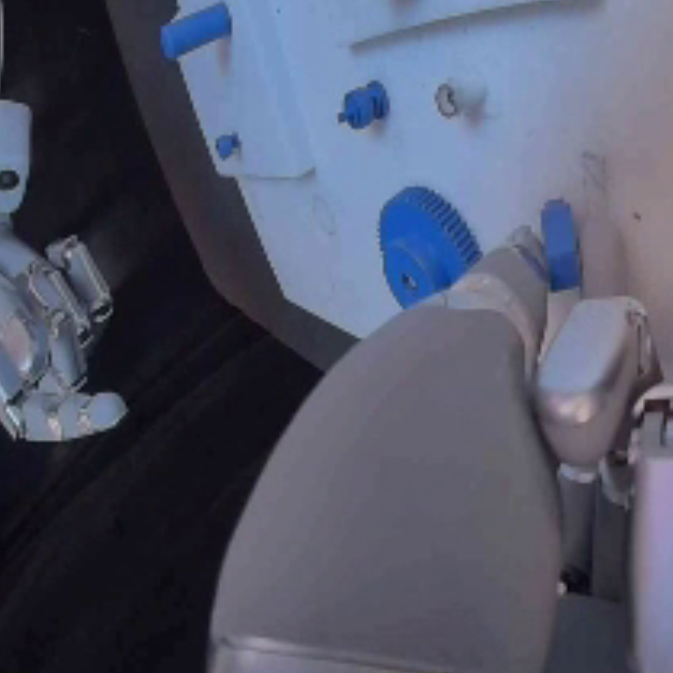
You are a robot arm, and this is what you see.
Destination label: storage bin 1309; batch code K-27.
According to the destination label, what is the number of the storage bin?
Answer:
The storage bin number is 1309.
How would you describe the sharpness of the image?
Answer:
Somewhat soft and low in detail
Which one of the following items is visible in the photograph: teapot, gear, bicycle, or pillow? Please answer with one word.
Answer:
Gear
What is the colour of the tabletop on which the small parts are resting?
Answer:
The tabletop is white.
What's the z-distance of the spot at pixel (x=149, y=307) from the camera?
Answer:
1196 mm.
